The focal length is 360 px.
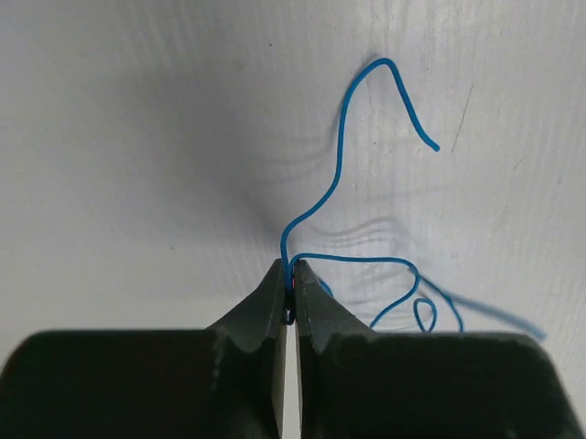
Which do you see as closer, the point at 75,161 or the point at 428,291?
the point at 75,161

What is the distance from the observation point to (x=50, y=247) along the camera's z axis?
6.15 inches

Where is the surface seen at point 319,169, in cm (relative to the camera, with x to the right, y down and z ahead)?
(0.9, -2.1, 13.3)

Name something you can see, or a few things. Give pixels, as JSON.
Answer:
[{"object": "blue wire", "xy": [339, 175]}]

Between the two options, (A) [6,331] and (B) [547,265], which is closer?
(B) [547,265]

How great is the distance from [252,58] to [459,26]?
0.205 feet

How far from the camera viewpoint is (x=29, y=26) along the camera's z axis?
0.10 meters

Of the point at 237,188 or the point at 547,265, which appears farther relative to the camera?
the point at 547,265

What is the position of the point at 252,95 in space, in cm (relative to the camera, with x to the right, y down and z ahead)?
(-1.4, -4.2, 11.7)

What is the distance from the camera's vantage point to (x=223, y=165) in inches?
5.21

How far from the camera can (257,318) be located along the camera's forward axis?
85 mm

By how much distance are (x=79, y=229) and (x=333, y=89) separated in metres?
0.12

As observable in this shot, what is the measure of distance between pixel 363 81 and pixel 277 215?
60 mm

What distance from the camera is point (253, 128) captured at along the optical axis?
124 mm

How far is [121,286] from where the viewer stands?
17.1 centimetres

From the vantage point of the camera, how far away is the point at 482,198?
14.1 cm

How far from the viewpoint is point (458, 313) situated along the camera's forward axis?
0.18m

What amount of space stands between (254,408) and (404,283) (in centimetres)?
12.7
